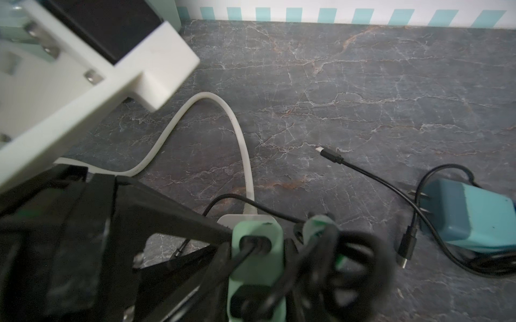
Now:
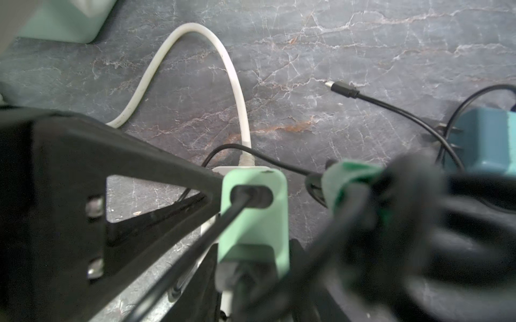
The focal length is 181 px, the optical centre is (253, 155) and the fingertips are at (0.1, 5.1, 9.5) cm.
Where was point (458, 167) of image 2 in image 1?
[430, 229]
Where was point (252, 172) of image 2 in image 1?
[255, 224]
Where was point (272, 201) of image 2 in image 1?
[270, 249]
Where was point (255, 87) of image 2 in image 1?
[257, 147]
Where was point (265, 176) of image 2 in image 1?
[266, 228]
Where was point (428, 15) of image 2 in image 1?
[396, 99]
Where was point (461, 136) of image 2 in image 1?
[430, 202]
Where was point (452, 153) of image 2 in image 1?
[423, 217]
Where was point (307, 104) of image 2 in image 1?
[301, 164]
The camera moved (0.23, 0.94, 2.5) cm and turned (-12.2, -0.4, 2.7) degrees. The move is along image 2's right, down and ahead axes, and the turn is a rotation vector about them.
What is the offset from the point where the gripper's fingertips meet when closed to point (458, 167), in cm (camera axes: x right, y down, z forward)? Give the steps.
In image 1: (430, 229)
Lens distortion: small
Corrected for the turn = (430, 229) rotated by (12.2, 0.4, -2.7) degrees = (425, 180)
Shift in x = 425 − 458 = -33 px
Pixels from centre = 425 − 253 = 172 px
Depth = (focal length × move right − pixels from centre × move ahead) ÷ shift = (181 × 0.23 − 172 × 2.5) ÷ (-33) = (41.63 − 430) ÷ (-33) = -388.37 ÷ (-33) = 11.8 cm
Right of the camera ≈ 13.5 cm
Down from the camera ≈ 0.7 cm
From the fingertips = (right, down, depth) − fingertips = (13.5, 0.7, 11.8) − (0.1, 5.1, 9.5) = (13.4, -4.4, 2.3) cm
Is that point where the fingertips would close? no
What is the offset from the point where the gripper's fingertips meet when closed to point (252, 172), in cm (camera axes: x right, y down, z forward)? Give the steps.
In image 1: (255, 224)
Lens distortion: small, but non-square pixels can throw off triangulation
Depth by eye ≈ 8.2 cm
Right of the camera = (x − centre x) × depth ÷ focal length = (252 − 253) × 8.2 ÷ 181 = 0.0 cm
Down from the camera = (y − centre y) × depth ÷ focal length = (172 − 155) × 8.2 ÷ 181 = 0.8 cm
From the fingertips = (right, down, depth) − fingertips = (0.0, 0.8, 8.2) − (0.1, 5.1, 9.5) = (-0.1, -4.3, -1.3) cm
Is that point where the fingertips would close? no
